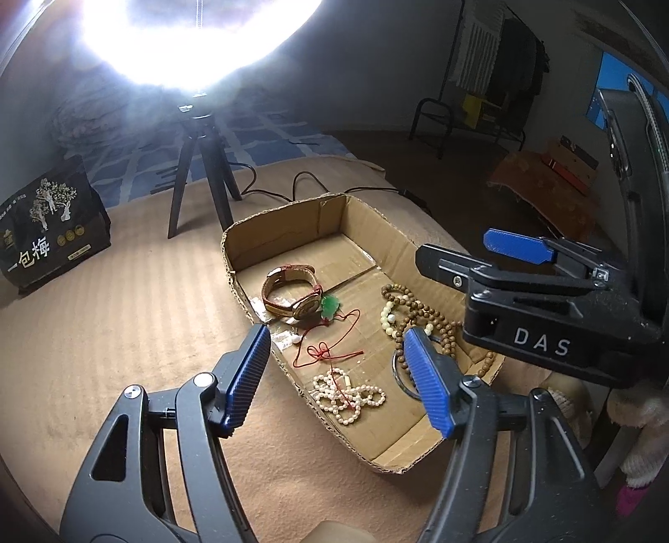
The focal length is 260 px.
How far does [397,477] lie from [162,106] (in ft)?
3.75

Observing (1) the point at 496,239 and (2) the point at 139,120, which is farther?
(2) the point at 139,120

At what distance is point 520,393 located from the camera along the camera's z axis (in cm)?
21.2

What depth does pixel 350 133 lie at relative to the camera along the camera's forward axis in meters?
1.66

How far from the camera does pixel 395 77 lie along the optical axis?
58.57 inches

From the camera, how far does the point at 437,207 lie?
3.614 feet

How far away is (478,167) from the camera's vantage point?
5.289ft

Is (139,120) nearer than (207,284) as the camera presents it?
No

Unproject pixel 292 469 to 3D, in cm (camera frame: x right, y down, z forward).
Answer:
(-3.4, 16.5, 15.5)

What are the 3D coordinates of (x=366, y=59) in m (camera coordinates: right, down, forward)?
(0.205, -1.362, 1.316)

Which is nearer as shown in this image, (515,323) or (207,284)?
(515,323)

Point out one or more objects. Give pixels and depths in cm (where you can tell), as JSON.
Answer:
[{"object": "white bracelet", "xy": [347, 393]}, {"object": "watch", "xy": [293, 293]}, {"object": "green pendant", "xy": [330, 307], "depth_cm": 26.2}]

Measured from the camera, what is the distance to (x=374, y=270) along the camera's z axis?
1.017 ft

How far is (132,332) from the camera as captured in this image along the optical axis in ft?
0.68

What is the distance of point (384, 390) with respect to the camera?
0.677 ft

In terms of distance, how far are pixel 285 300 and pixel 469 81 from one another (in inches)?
77.91

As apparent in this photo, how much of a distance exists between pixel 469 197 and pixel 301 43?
1.33m

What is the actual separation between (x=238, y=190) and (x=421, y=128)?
1.88 metres
